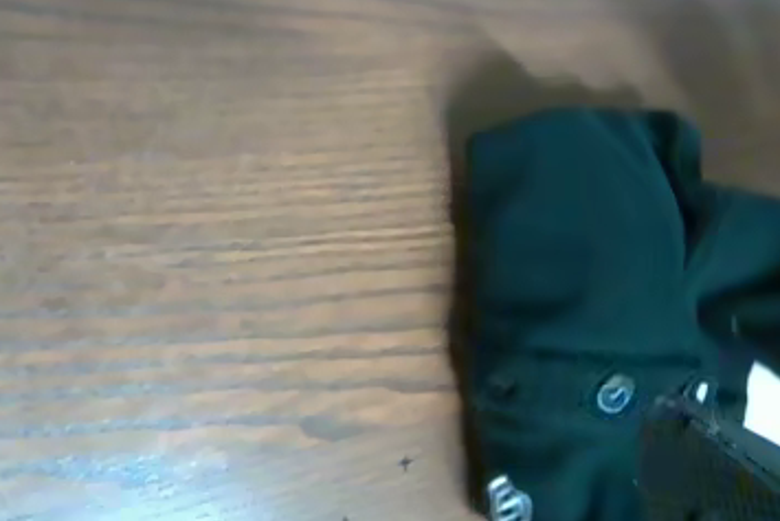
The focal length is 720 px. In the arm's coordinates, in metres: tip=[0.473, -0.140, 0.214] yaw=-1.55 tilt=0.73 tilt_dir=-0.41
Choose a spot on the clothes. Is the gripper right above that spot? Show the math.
Clothes: pixel (574, 315)
Going straight down, the gripper lands at: (114, 361)
Gap right in the picture ≈ 0.185 m
Gap up in the picture ≈ 0.021 m
Picture right, in the arm's axes = (cos(yaw), sin(yaw)) = (cos(-1.55), sin(-1.55)) = (0.021, -1.000)
Picture up, in the arm's axes = (-sin(yaw), cos(yaw)) = (1.000, 0.021)
Move = gap right × picture right + gap up × picture up = 0.185 × (0.021, -1.000) + 0.021 × (1.000, 0.021) = (0.025, -0.185) m
New position = tip + move = (0.473, -0.140) + (0.025, -0.185) = (0.498, -0.325) m
Distance to move = √(0.025² + (-0.185)²) = 0.187 m
Lined up (within 0.02 m)? 0.187 ≥ 0.02, so no
